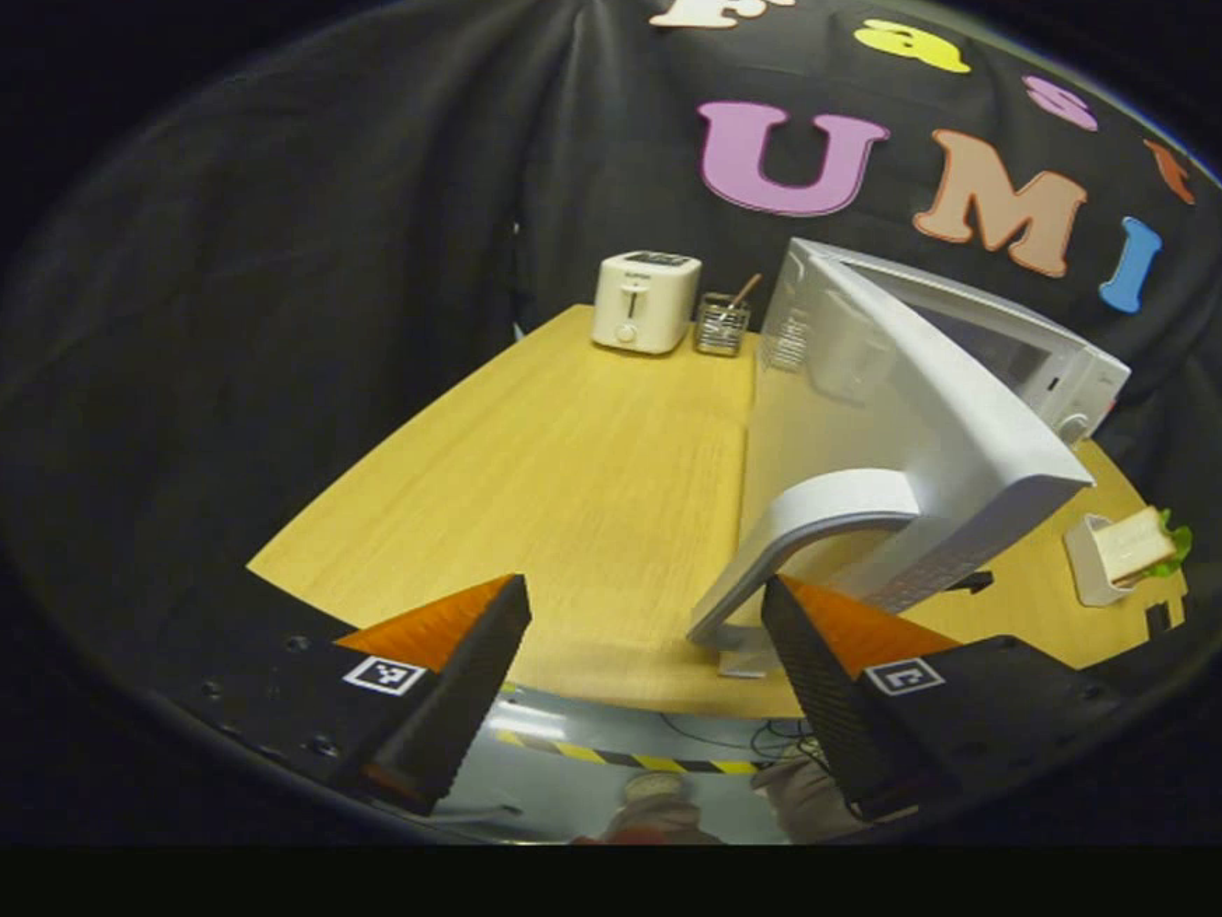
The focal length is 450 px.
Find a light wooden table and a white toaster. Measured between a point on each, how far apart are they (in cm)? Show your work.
Light wooden table: pixel (566, 473), depth ≈ 39.3 cm
White toaster: pixel (647, 300), depth ≈ 59.5 cm
Gap across the image ≈ 25.5 cm
Depth gap = 59.5 − 39.3 = 20.2 cm
Total distance = √(gap across the image² + depth gap²) = √(25.5² + 20.2²) = 32.5 cm
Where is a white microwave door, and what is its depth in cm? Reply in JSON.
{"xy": [931, 417], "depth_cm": 11.3}
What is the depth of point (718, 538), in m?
0.349
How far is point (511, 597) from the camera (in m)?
0.129
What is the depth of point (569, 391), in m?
0.527
